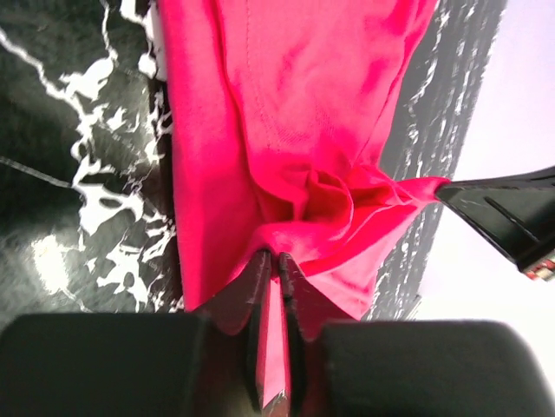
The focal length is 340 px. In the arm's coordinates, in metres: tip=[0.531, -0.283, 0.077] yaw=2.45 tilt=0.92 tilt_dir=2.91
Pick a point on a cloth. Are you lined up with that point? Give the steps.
Cloth: at (286, 86)
Where the gripper would land if lowered straight down: (205, 219)
Offset right in the picture: about 0.062 m
Offset up in the picture: about 0.059 m
Picture right, in the arm's axes = (cos(yaw), sin(yaw)) = (cos(2.45), sin(2.45)) = (-0.770, 0.638)
Picture up, in the arm's axes = (-sin(yaw), cos(yaw)) = (-0.638, -0.770)
Move = offset right * picture right + offset up * picture up = 0.062 * (-0.770, 0.638) + 0.059 * (-0.638, -0.770) = (-0.085, -0.006) m
Target = tip + move = (0.531, -0.283) + (-0.085, -0.006) = (0.446, -0.289) m
Length of the move = sqrt((-0.085)^2 + (-0.006)^2) = 0.085 m
Lined up (within 0.02 m)? 0.085 >= 0.02, so no
